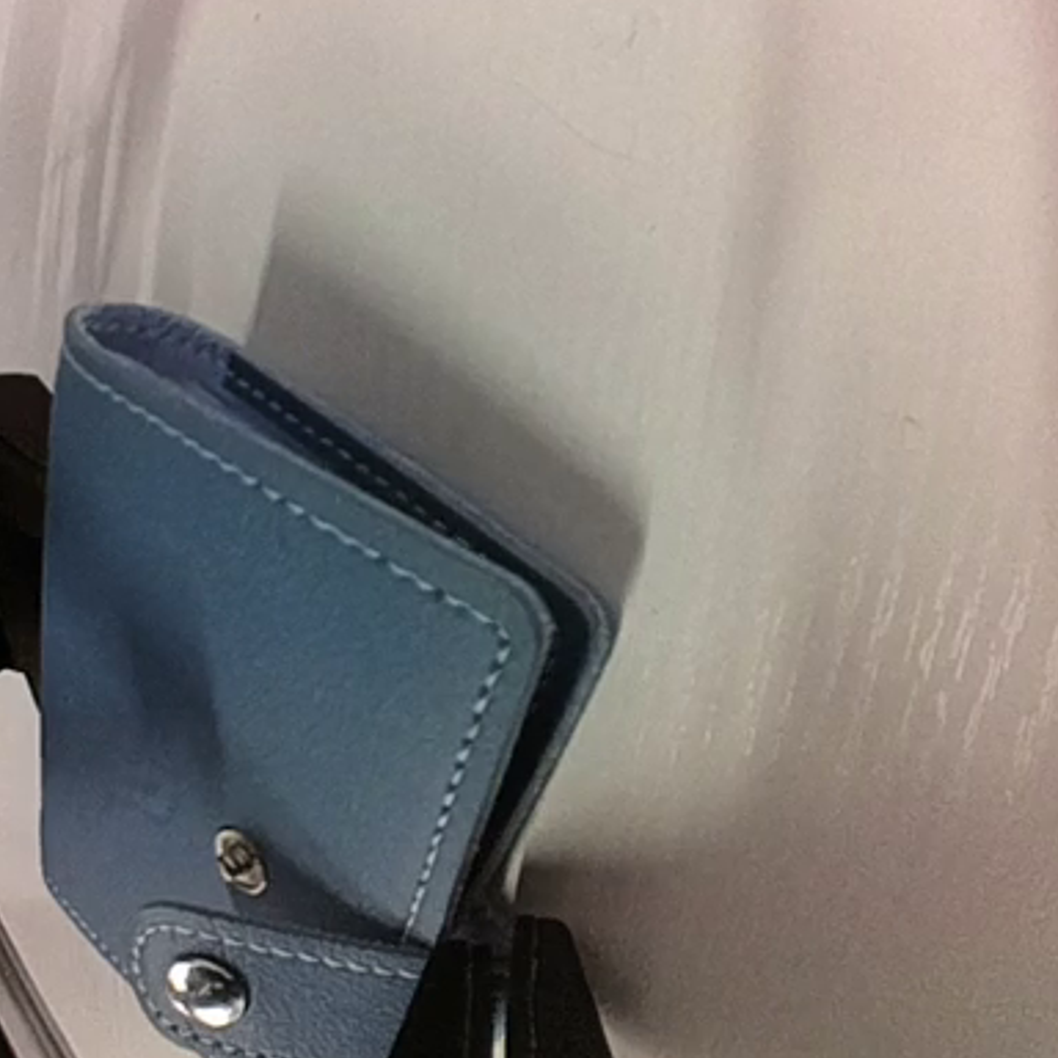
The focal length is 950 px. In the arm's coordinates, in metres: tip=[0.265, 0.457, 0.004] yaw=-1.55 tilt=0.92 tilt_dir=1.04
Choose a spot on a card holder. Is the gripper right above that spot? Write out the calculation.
Card holder: at (315, 665)
Spot straight below the gripper: (527, 954)
Gap right in the picture: about -0.009 m
Gap up in the picture: about 0.035 m
Picture right, in the arm's axes = (cos(yaw), sin(yaw)) = (cos(-1.55), sin(-1.55)) = (0.021, -1.000)
Picture up, in the arm's axes = (-sin(yaw), cos(yaw)) = (1.000, 0.021)
Move = gap right * picture right + gap up * picture up = -0.009 * (0.021, -1.000) + 0.035 * (1.000, 0.021) = (0.035, 0.010) m
Target = tip + move = (0.265, 0.457) + (0.035, 0.010) = (0.300, 0.467) m
Length of the move = sqrt(0.035^2 + 0.010^2) = 0.036 m
Lined up (within 0.02 m)? 0.036 >= 0.02, so no
